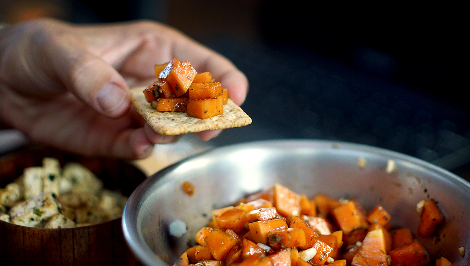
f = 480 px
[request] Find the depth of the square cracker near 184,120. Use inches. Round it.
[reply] 10 inches
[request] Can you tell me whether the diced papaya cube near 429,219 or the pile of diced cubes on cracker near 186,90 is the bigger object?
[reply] the pile of diced cubes on cracker
